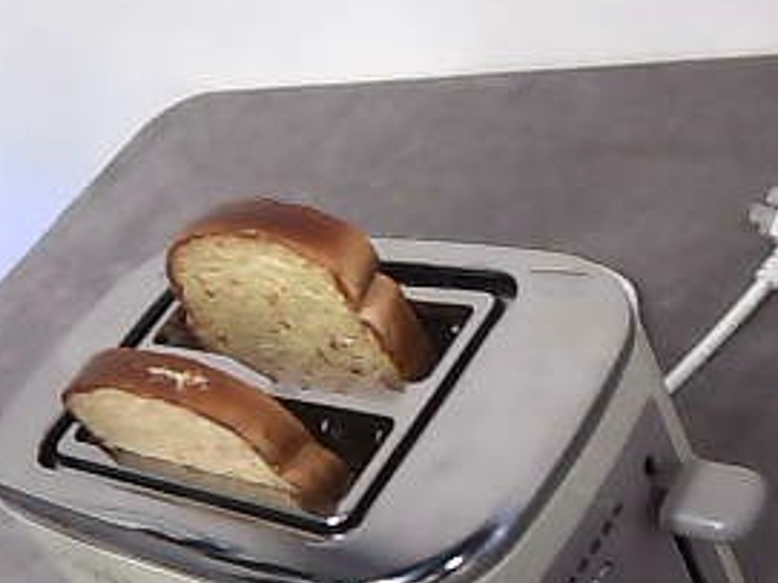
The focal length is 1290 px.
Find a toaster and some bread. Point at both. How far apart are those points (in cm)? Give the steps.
Toaster: pixel (532, 489), depth ≈ 37.4 cm
Bread: pixel (173, 409), depth ≈ 41.3 cm
Offset across the image ≈ 10.8 cm
Depth offset = 41.3 - 37.4 = 3.9 cm
Straight-line distance = sqrt(offset across the image^2 + depth offset^2) = sqrt(10.8^2 + 3.9^2) = 11.5 cm
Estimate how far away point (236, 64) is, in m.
1.086
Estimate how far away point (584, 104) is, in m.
0.831
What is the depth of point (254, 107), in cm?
107.1
